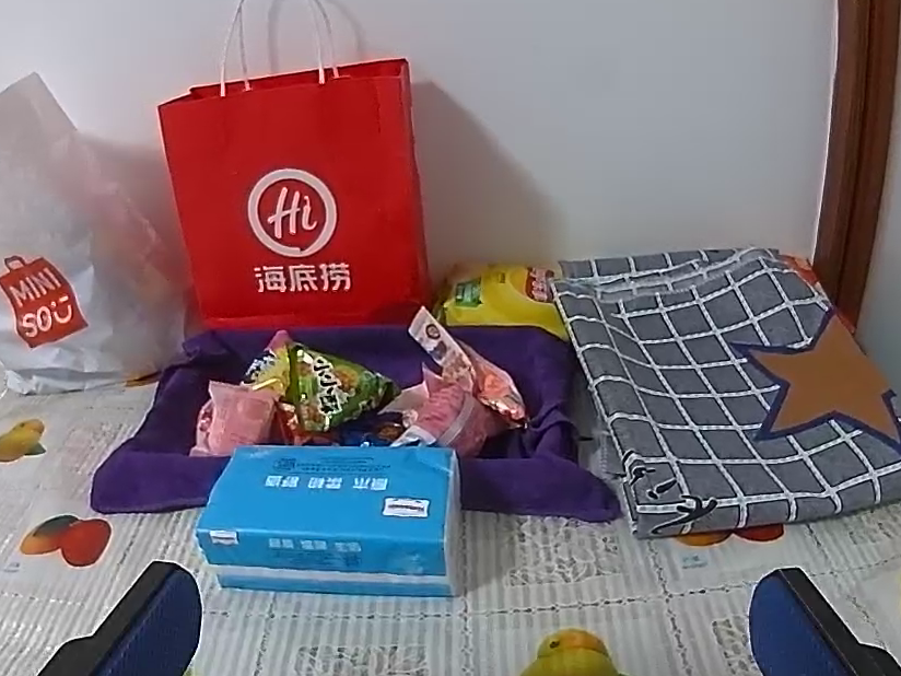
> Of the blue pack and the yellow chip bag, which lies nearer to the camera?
the blue pack
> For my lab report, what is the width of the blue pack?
92 millimetres
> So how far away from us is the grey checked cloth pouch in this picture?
516 millimetres
